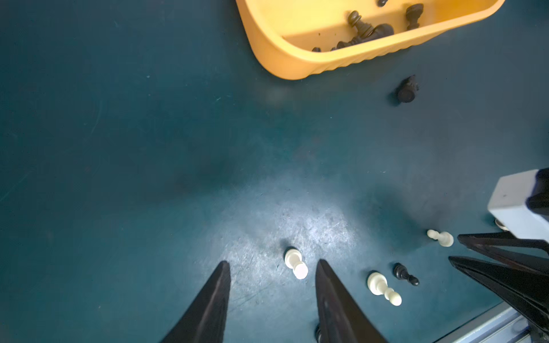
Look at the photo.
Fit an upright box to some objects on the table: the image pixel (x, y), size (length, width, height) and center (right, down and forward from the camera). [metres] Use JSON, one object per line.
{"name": "white chess piece", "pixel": [377, 283], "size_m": [0.019, 0.016, 0.028], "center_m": [0.111, 0.112, 0.201]}

